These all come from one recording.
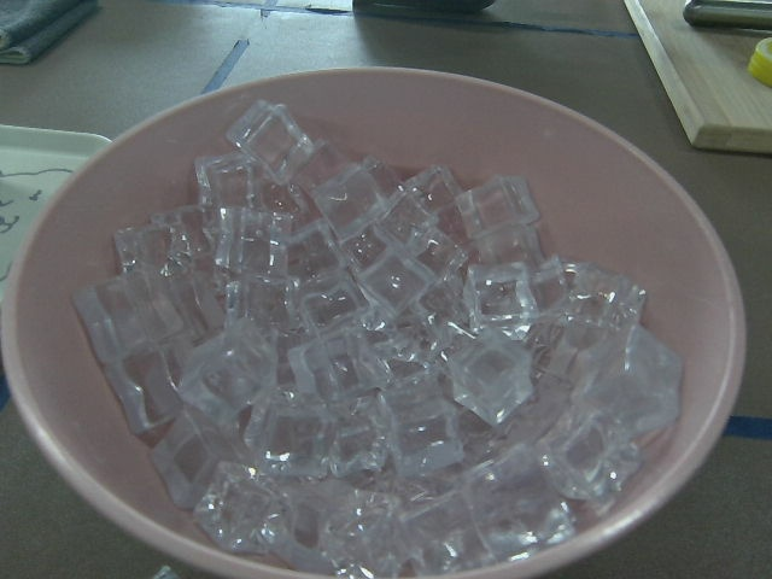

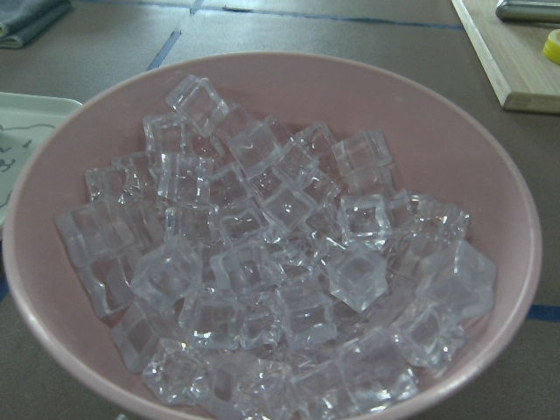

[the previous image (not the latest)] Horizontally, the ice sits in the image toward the left.
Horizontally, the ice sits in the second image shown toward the left.
